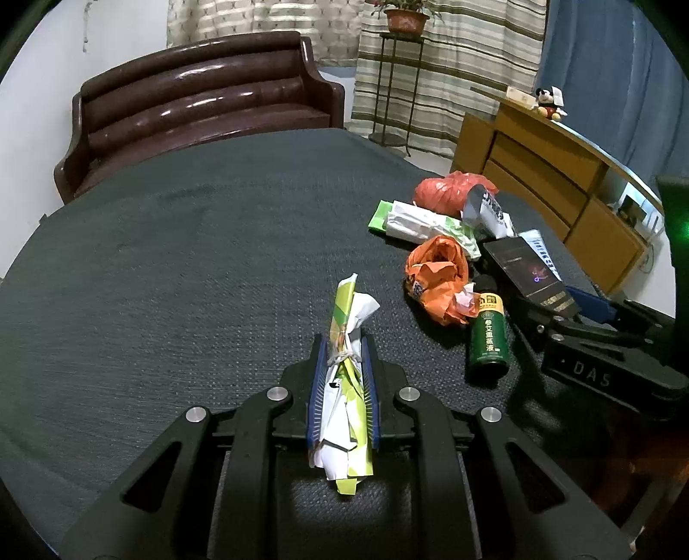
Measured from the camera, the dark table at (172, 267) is 173 mm away.
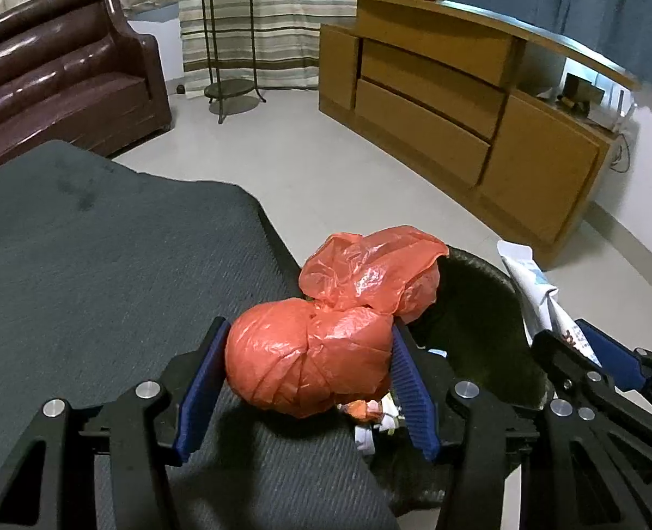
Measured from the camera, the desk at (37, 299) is 153 mm away.
